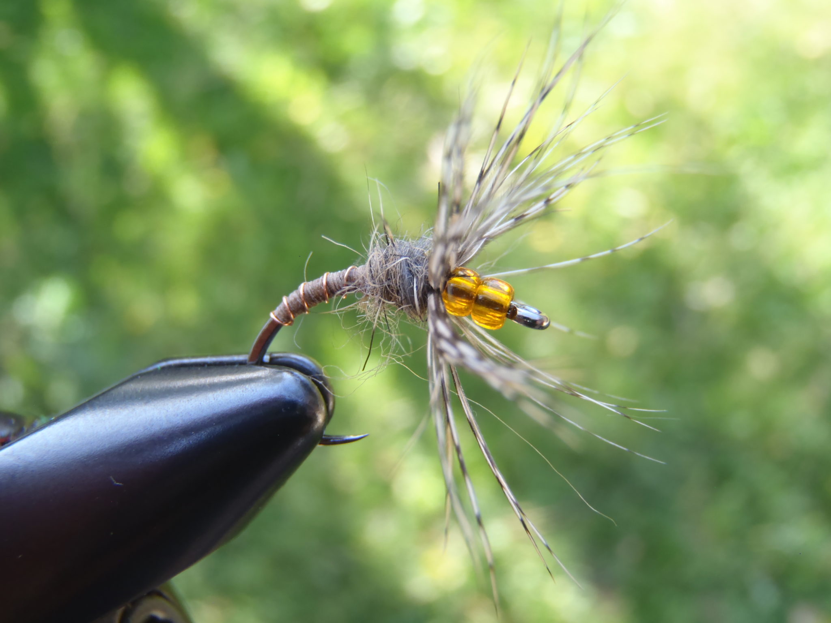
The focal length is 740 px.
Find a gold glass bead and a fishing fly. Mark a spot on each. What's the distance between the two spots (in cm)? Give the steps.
Gold glass bead: pixel (492, 303), depth ~ 2.9 cm
Fishing fly: pixel (477, 295), depth ~ 2.9 cm
Difference across the image ~ 0.1 cm
Depth difference = 2.9 - 2.9 = 0.0 cm
Total distance = sqrt(difference across the image**2 + depth difference**2) = sqrt(0.1**2 + 0.0**2) = 0.1 cm
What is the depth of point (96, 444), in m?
0.03
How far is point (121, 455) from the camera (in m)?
0.03
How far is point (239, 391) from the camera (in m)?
0.03
